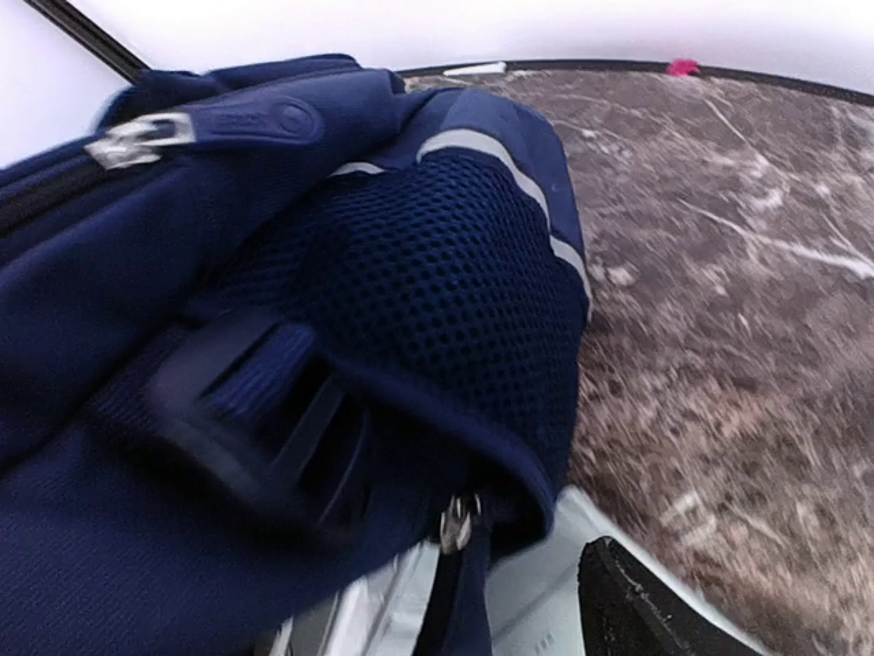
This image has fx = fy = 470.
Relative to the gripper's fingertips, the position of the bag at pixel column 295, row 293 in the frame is higher.
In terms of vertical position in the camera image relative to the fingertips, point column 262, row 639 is further down.
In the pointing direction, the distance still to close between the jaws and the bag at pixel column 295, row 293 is 29mm.
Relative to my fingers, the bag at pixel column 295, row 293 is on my left.
